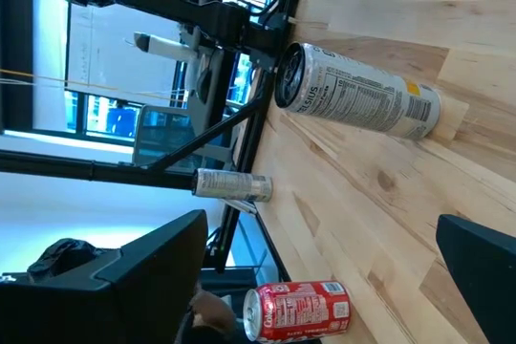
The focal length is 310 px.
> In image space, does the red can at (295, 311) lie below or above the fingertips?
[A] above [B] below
[B]
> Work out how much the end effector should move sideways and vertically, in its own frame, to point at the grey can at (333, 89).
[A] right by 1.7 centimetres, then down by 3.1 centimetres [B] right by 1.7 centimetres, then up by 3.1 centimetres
[B]
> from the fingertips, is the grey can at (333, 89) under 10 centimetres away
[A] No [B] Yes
[A]
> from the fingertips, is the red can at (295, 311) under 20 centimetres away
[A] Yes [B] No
[B]
